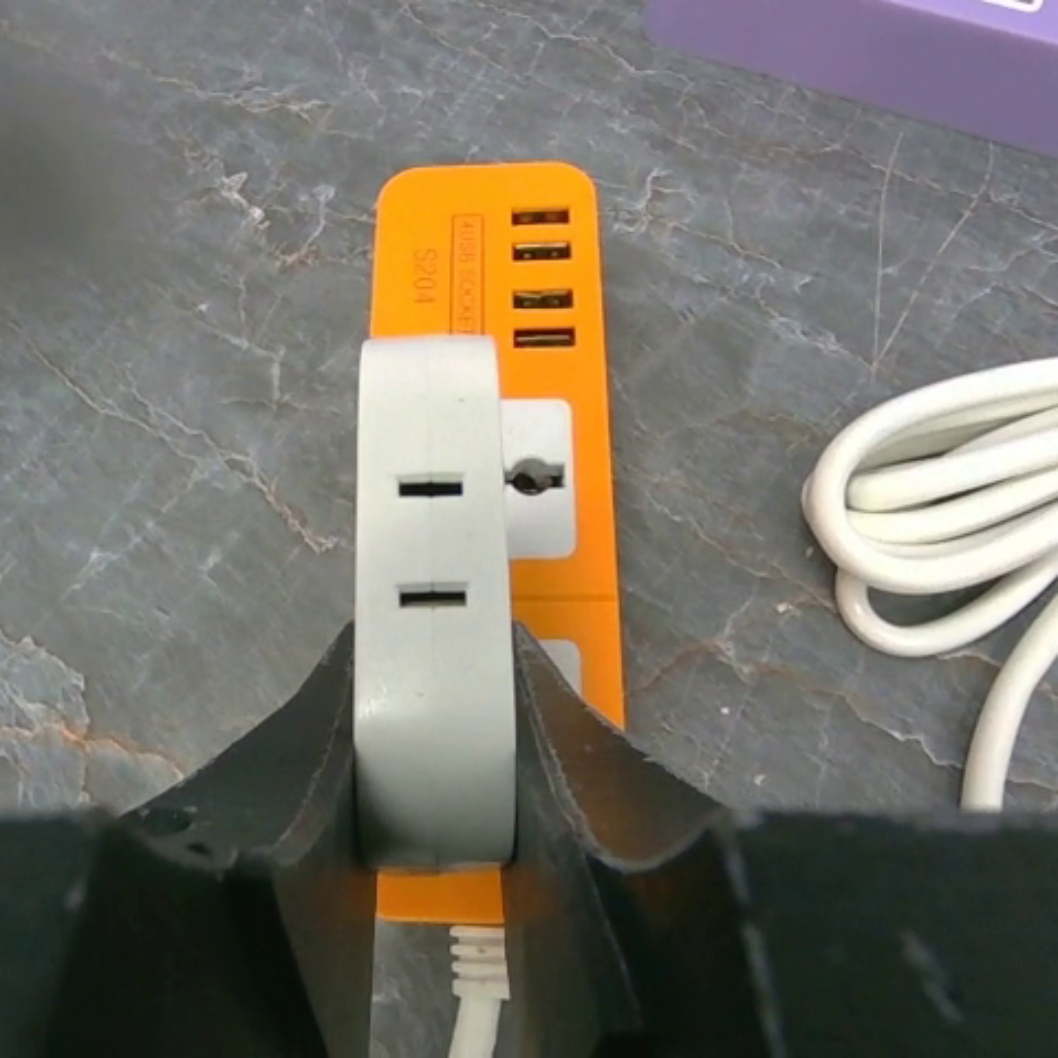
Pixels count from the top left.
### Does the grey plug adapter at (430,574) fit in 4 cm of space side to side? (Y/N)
Y

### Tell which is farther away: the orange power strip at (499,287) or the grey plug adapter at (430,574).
The orange power strip

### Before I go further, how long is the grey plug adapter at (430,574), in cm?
About 6.0 cm

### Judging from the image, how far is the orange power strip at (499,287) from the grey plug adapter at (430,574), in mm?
About 113 mm

